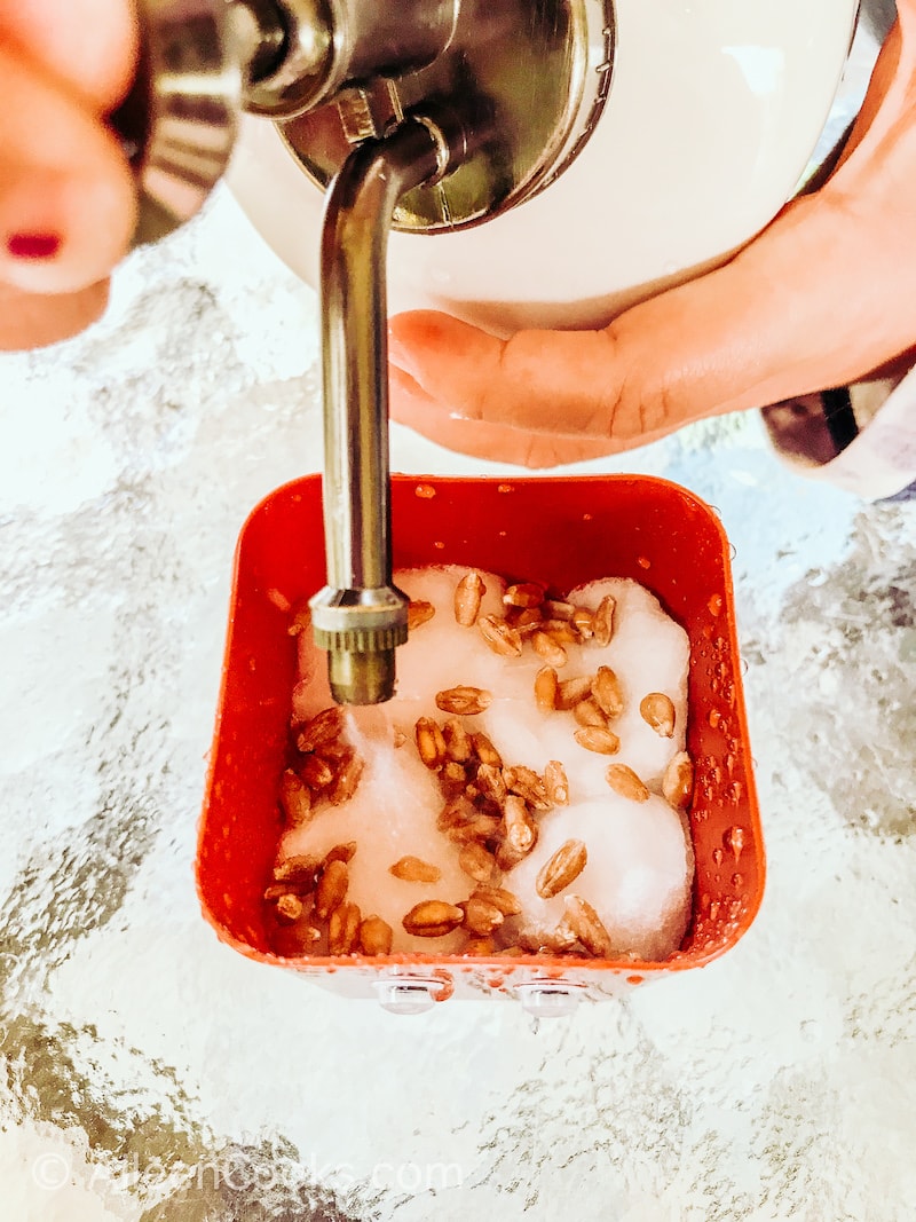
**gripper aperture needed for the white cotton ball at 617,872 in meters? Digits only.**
0.023

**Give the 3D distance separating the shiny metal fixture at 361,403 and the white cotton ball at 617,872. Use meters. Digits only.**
0.092

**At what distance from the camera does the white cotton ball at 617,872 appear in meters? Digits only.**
0.165

